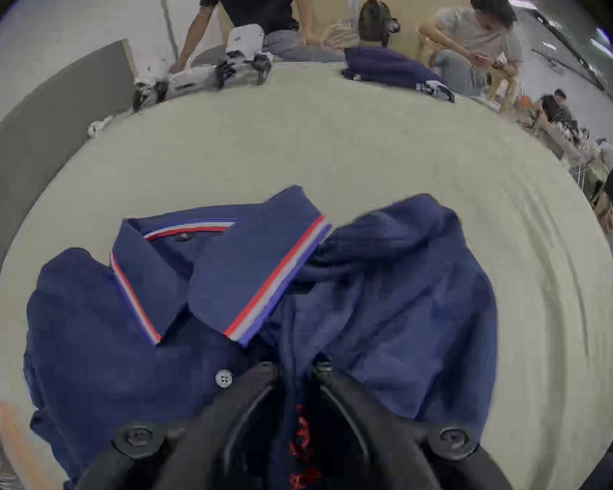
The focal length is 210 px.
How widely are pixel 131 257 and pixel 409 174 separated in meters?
0.260

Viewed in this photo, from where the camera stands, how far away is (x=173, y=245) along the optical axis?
0.129m

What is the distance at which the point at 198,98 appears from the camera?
41.9 centimetres

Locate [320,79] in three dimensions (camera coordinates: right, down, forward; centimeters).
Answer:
(3.9, -41.1, 42.7)

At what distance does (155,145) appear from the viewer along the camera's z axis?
27.8 cm

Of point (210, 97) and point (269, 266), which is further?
point (210, 97)

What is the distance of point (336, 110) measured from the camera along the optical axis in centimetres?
29.0

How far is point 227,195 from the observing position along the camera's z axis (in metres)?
0.184

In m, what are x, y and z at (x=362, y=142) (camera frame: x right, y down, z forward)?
(0.067, -0.123, 0.231)

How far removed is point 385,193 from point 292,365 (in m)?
0.158

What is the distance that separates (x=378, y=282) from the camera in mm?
123

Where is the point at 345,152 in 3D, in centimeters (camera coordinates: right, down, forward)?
(4.3, -10.1, 21.7)

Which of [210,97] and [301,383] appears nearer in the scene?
[301,383]

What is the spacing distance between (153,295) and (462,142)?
0.426 m

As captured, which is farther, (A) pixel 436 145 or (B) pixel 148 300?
(A) pixel 436 145

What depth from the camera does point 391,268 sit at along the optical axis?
0.419 ft

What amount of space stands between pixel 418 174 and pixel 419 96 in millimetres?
387

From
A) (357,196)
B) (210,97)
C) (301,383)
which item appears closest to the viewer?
(301,383)

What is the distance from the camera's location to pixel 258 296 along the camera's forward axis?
0.103 m

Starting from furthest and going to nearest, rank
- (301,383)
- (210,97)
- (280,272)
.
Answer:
(210,97), (280,272), (301,383)

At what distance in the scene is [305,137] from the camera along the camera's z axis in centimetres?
23.7

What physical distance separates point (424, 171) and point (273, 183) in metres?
0.160
